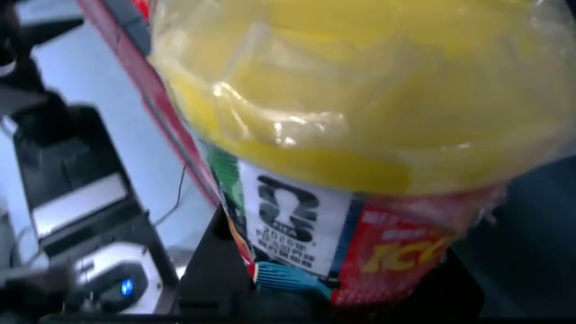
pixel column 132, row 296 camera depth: 409 millimetres
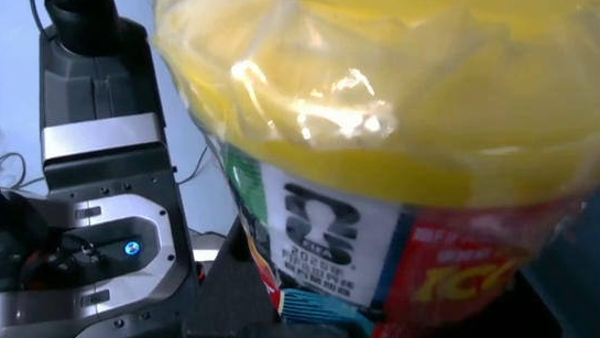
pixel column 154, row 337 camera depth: 382 millimetres
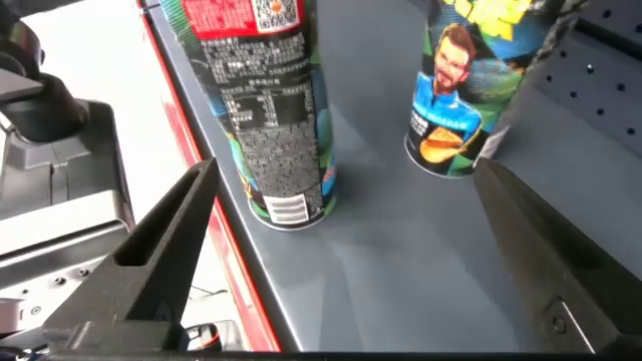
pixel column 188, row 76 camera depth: 343 millimetres
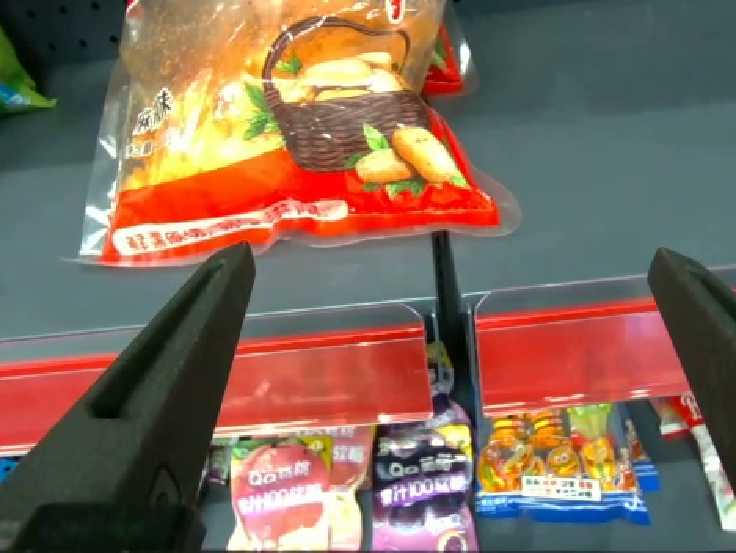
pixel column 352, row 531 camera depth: 554 millimetres
